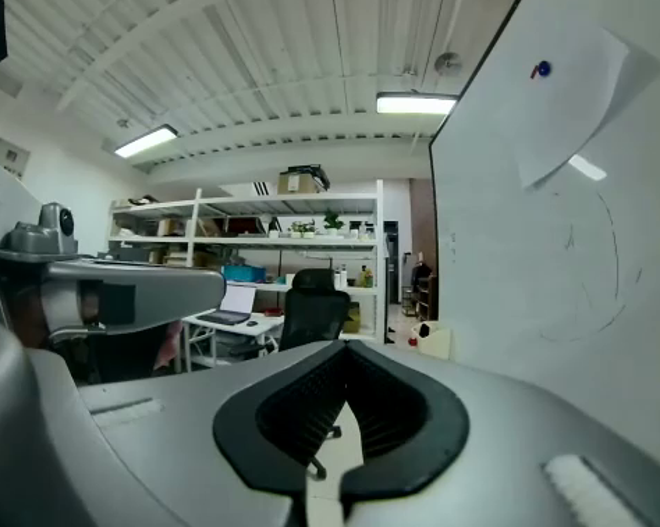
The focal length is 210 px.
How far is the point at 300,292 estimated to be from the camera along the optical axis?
141.4 cm

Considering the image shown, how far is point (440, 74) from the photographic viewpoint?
0.978 meters

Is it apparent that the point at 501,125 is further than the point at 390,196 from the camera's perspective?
No

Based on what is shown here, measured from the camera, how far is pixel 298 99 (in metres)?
1.750

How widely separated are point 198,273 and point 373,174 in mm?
2775

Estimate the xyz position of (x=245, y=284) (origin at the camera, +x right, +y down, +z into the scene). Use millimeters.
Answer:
(-710, 184, 1742)

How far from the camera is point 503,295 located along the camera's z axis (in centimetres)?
37.8

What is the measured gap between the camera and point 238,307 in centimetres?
164.4

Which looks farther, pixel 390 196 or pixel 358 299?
pixel 390 196

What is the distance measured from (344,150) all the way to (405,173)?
83.9cm

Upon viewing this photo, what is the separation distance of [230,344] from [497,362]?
6.528 ft

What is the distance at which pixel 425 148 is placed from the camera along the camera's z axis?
220.0 centimetres

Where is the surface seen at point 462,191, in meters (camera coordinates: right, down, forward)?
(0.394, -0.209, 0.530)

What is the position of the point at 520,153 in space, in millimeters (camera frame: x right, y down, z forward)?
(377, -210, 288)

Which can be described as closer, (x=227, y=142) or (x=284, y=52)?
(x=284, y=52)

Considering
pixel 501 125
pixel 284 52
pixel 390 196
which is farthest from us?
pixel 390 196

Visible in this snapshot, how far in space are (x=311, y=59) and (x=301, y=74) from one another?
0.631ft

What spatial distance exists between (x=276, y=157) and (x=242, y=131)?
1.748ft

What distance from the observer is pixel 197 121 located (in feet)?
6.547

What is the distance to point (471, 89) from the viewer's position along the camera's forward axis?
1.289 ft

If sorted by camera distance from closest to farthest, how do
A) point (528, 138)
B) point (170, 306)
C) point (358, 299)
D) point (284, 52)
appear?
point (170, 306) → point (528, 138) → point (284, 52) → point (358, 299)

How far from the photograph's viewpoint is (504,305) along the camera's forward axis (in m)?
0.372

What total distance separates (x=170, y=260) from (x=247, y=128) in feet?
5.713
